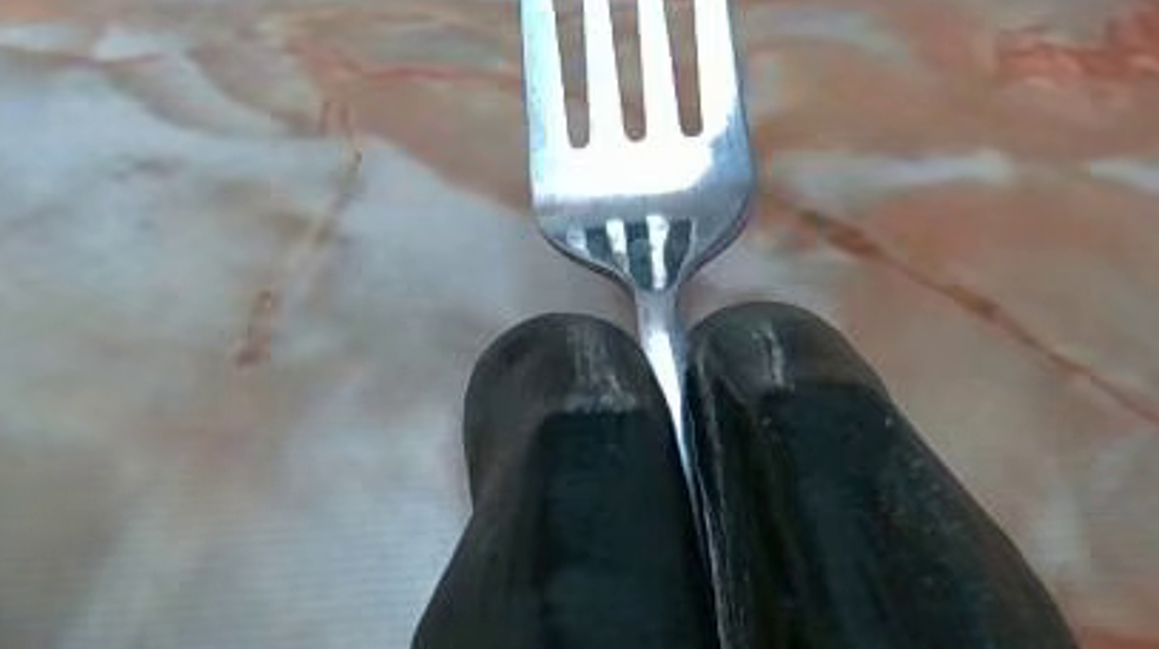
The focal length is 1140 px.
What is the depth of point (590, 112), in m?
0.139
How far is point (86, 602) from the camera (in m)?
0.121
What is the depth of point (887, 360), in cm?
14.8
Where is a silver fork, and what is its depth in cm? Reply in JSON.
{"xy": [647, 206], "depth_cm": 13.2}
